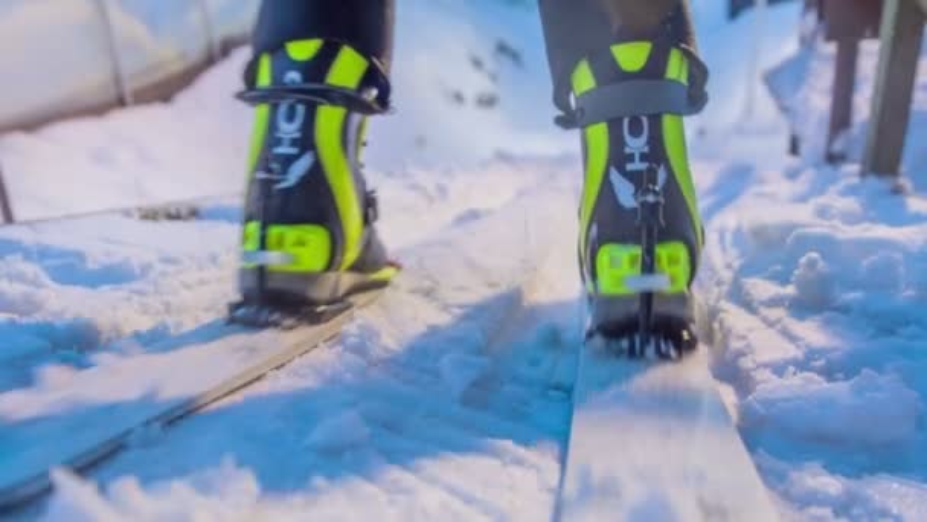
**In the real world, how long is the ski boot at (638, 194)?**
~28.5 cm

**Would you mind estimating how wide the ski boot at (638, 194) is?**
~10.0 cm

